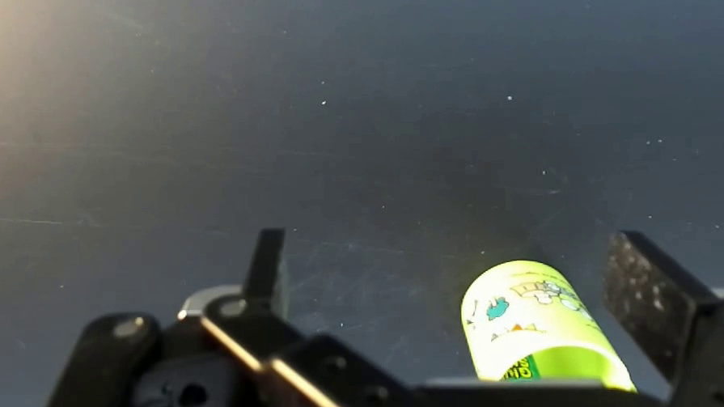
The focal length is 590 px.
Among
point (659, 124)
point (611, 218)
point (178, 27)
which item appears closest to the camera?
point (178, 27)

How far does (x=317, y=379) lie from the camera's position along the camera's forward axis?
0.291 ft

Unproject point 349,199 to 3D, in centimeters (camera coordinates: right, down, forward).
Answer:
(-0.9, -0.3, 41.7)

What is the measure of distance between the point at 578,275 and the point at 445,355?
119 millimetres

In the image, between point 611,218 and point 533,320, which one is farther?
point 611,218

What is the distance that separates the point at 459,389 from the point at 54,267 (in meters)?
0.41

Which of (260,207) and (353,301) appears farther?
(353,301)

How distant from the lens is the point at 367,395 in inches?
3.39

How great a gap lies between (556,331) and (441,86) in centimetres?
16.7

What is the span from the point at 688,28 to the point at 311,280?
0.988 feet

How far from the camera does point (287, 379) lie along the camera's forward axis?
9.0cm

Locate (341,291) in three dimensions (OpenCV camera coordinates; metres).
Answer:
(-0.016, 0.066, 0.448)

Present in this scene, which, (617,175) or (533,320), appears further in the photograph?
(617,175)

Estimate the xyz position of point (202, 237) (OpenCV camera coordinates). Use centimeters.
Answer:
(-11.5, 2.5, 42.5)

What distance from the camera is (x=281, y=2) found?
1.180ft

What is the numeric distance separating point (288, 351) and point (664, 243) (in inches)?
16.31

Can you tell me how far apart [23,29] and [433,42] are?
258mm

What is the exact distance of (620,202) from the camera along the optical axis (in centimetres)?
42.4

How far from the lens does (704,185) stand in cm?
42.1

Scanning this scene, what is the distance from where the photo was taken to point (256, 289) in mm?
126

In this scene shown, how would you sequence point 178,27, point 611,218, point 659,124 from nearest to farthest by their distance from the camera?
point 178,27
point 659,124
point 611,218

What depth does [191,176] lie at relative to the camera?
406 millimetres

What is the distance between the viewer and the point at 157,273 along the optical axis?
0.44 m
